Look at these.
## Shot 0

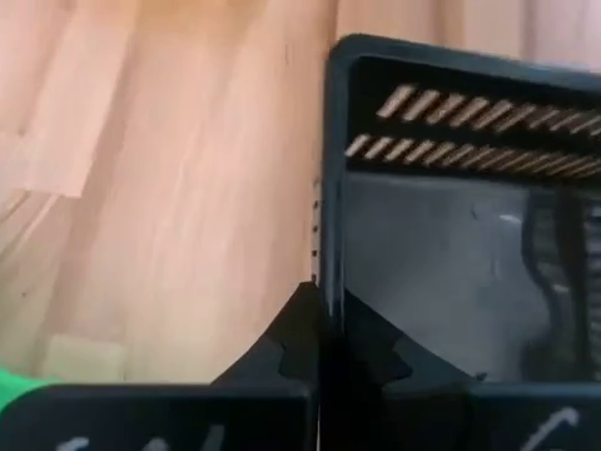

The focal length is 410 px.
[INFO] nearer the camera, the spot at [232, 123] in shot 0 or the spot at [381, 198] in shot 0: The spot at [381, 198] in shot 0.
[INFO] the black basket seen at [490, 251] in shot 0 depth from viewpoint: 17 cm.
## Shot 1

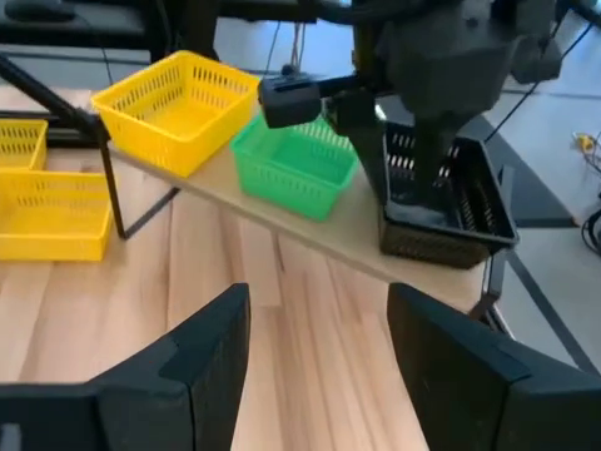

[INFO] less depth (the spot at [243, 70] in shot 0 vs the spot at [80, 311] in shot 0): The spot at [80, 311] in shot 0.
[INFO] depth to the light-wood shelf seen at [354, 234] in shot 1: 39 cm.
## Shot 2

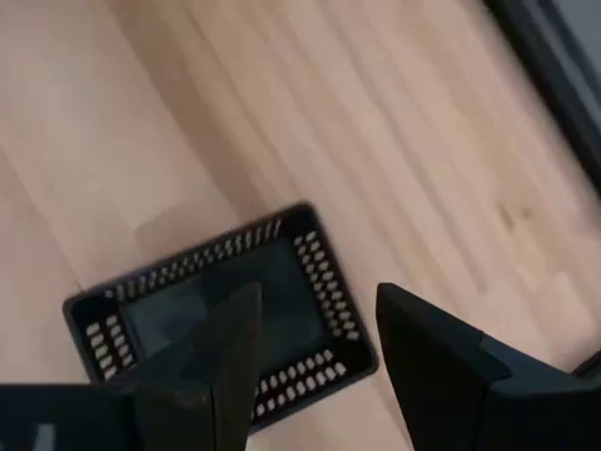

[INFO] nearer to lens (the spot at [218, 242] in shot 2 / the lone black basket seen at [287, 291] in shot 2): The spot at [218, 242] in shot 2.
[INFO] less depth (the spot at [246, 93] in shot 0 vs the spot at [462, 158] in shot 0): The spot at [462, 158] in shot 0.
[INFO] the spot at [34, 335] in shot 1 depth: 41 cm.
